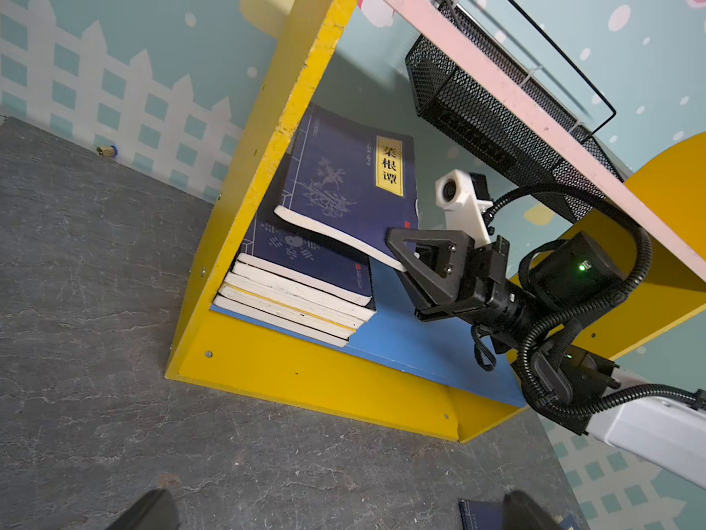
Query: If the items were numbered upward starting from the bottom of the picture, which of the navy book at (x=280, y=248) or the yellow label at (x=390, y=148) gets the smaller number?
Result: The navy book.
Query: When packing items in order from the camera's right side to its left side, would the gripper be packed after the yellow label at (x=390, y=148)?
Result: Yes.
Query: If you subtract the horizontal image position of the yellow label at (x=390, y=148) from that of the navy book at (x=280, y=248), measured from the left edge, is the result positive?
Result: No.
